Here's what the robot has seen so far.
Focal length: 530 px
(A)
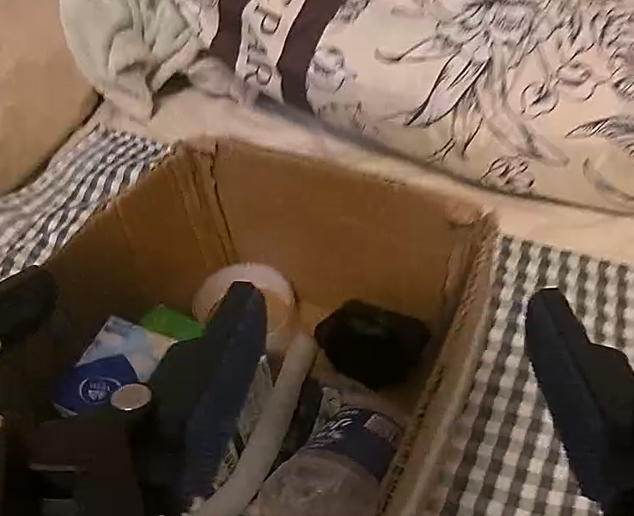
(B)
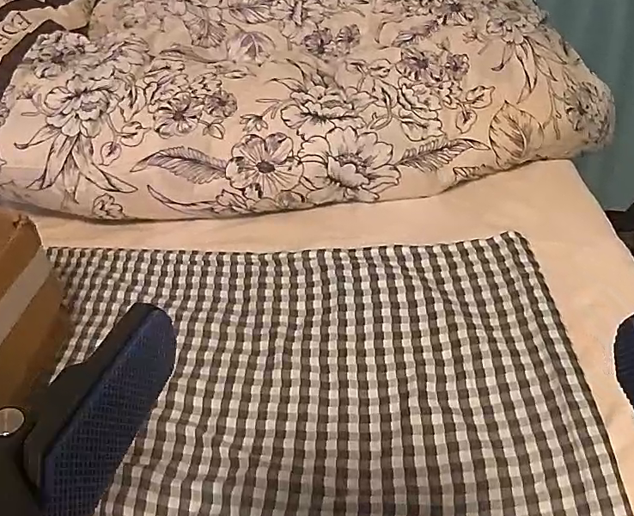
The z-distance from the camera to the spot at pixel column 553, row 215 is 66.5 cm.
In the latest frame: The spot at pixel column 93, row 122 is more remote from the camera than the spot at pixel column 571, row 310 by 17.5 cm.
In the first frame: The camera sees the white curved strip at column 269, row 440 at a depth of 32.4 cm.
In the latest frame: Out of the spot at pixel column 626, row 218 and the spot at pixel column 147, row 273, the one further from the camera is the spot at pixel column 626, row 218.
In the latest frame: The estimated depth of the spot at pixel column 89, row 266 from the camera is 66.5 cm.
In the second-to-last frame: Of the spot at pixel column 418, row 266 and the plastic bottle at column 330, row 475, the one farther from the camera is the spot at pixel column 418, row 266.
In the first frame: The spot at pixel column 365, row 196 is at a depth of 32.5 cm.
